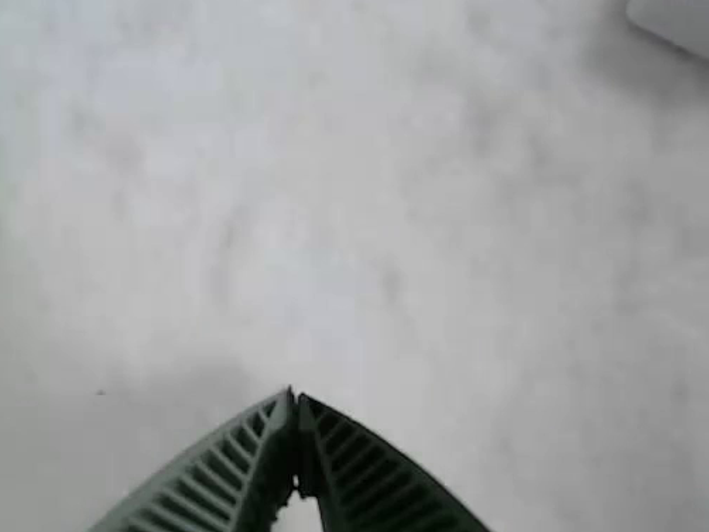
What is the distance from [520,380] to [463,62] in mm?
63

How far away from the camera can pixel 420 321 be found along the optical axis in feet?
0.411

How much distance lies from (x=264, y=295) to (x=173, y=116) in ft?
0.133

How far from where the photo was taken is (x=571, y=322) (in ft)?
0.415

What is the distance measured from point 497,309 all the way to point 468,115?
3.9 cm

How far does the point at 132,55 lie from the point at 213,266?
0.152 ft

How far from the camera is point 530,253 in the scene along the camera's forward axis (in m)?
0.127

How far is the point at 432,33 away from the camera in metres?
0.131

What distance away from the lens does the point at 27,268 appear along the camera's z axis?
0.124m

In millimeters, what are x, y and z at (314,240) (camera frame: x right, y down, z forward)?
(-8, -5, 125)

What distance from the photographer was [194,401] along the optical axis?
0.395 ft

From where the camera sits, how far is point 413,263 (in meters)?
0.126

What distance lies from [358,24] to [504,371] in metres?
0.074

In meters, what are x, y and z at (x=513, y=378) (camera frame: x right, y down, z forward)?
(0.030, 0.022, 0.125)

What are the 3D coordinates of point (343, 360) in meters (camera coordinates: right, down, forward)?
(-0.002, 0.018, 0.124)

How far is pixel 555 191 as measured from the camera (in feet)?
0.423

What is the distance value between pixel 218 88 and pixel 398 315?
0.058m

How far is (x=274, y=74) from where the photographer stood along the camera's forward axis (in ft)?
0.424
